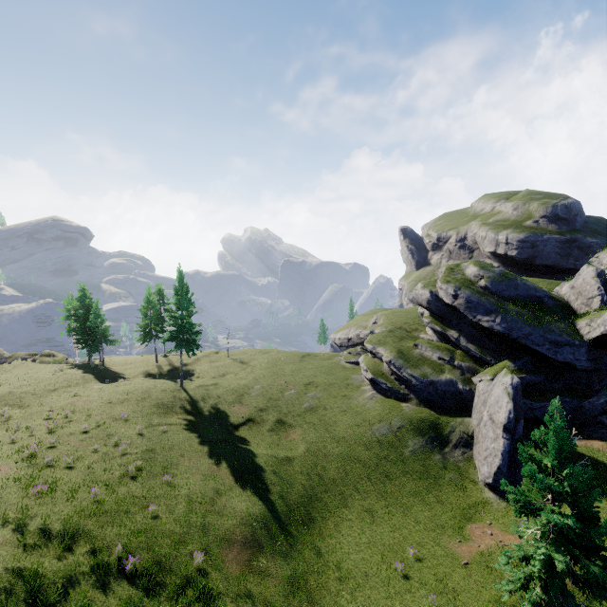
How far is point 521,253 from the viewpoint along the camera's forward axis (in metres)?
47.8

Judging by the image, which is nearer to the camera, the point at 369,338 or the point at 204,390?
the point at 204,390

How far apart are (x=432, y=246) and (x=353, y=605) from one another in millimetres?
63883

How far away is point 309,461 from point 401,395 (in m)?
13.0

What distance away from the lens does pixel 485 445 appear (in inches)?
1005

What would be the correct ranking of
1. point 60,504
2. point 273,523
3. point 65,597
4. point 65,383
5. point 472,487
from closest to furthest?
1. point 65,597
2. point 60,504
3. point 273,523
4. point 472,487
5. point 65,383

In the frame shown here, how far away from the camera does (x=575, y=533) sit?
1174 centimetres

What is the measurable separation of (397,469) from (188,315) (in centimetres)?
2857

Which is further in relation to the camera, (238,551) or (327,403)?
(327,403)

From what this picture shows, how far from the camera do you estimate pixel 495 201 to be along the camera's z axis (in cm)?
6144

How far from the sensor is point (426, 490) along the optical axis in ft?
80.7

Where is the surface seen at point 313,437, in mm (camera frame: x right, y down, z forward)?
(1009, 13597, 30750)

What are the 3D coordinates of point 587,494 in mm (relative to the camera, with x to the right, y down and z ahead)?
(10325, 6946, 11031)

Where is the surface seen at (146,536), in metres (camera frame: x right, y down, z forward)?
(-8.73, 12.95, 16.88)

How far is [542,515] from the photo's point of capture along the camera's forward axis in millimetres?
11492

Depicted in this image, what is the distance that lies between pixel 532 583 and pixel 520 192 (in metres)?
67.2

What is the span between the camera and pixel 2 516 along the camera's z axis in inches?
592

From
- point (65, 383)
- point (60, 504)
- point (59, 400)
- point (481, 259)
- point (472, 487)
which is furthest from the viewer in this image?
point (481, 259)

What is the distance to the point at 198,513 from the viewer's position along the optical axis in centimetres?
1906

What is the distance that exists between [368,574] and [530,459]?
1242 cm

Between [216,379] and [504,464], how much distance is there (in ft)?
115

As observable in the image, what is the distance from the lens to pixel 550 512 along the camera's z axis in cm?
1177
